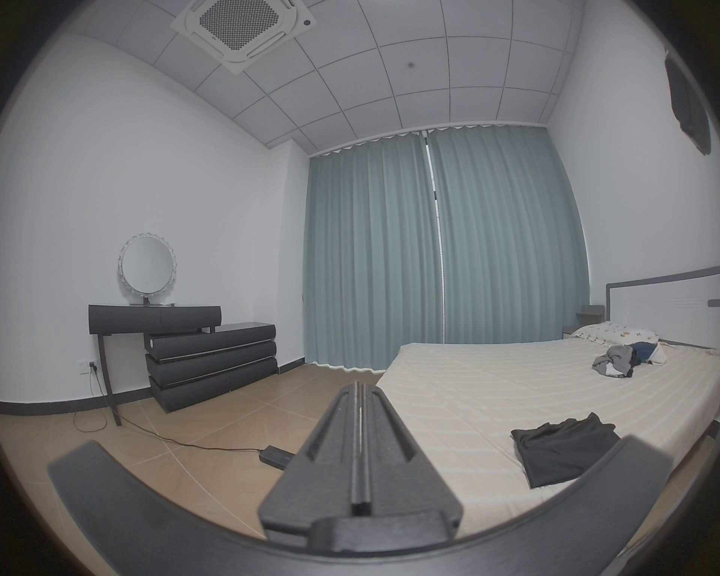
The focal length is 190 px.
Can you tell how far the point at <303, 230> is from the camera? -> About 245 centimeters.
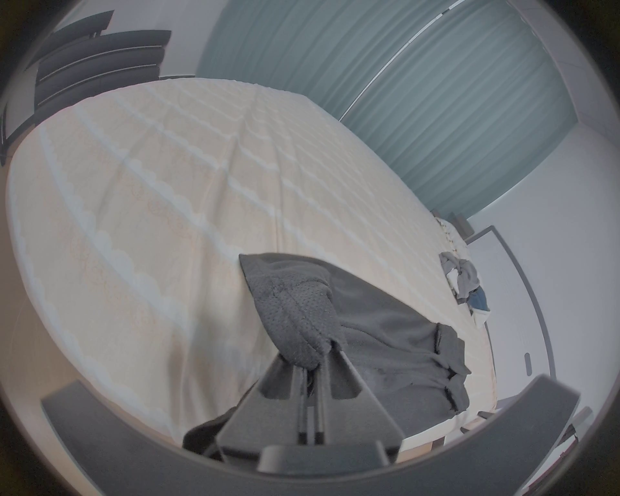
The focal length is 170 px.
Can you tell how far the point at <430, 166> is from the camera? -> About 124 centimeters.
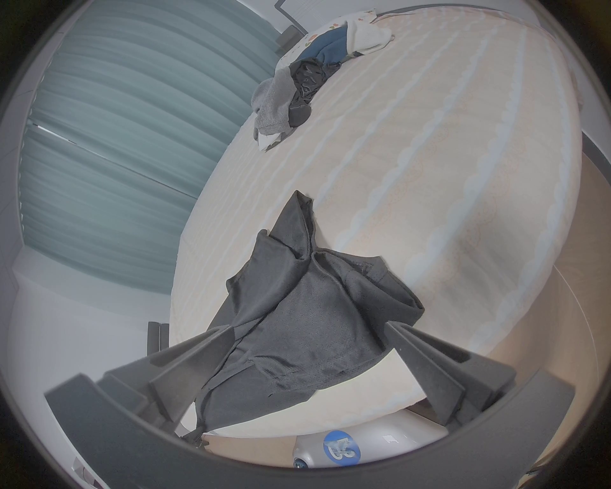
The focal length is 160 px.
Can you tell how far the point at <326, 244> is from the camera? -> About 19 centimeters.
